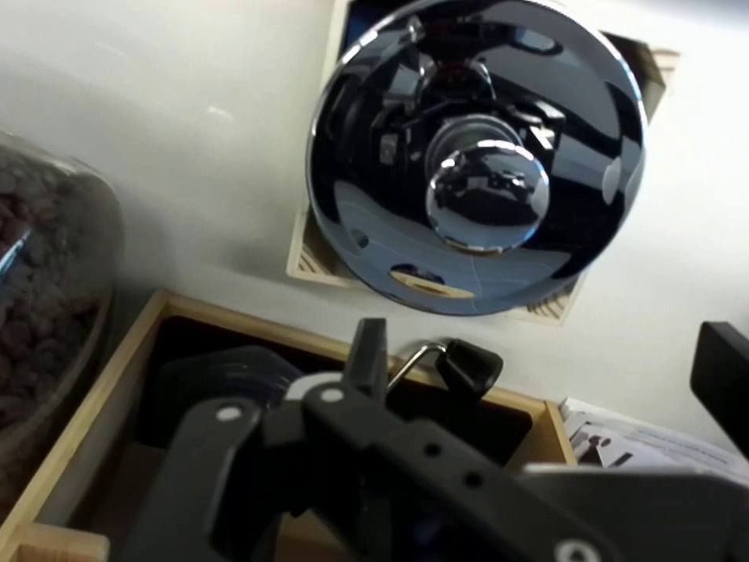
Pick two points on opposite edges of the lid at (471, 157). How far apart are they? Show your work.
Real size ≈ 12.2 cm
Opposite edges: (307, 157), (642, 157)
Size in the image = 642 − 307 = 335 px
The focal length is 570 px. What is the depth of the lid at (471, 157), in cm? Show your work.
Depth = focal length × real size ÷ size in the image = 570 × 12.2 ÷ 335 = 20.8 cm
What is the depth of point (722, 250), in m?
0.328
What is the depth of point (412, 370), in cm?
34.4
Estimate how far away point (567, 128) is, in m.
0.205
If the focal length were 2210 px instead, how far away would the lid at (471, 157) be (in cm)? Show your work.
Depth = focal length × real size ÷ size in the image = 2210 × 12.2 ÷ 335 = 80.5 cm
